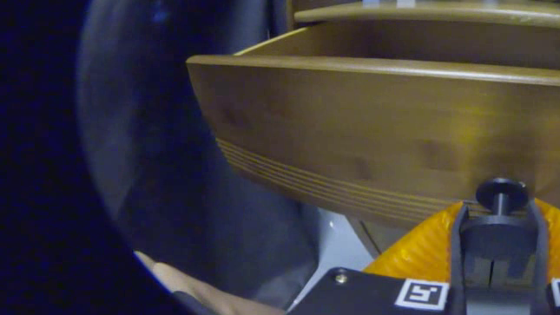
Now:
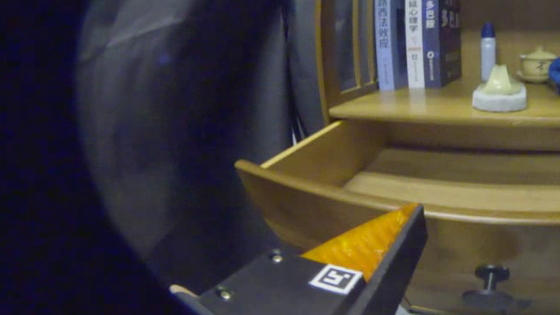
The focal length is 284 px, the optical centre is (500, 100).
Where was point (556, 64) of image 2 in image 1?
out of view
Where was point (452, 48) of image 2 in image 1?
out of view
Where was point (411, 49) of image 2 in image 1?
out of view
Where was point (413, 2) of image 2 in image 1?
out of view
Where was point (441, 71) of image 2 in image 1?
out of view
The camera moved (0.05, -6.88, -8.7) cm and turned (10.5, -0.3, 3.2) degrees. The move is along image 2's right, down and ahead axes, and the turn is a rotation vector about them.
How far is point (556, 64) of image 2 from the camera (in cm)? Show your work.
Same point in image 1: out of view, so can't triangulate
Depth by eye: about 49.5 cm
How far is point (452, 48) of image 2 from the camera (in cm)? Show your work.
Same point in image 1: out of view, so can't triangulate
Depth by eye: about 61.2 cm
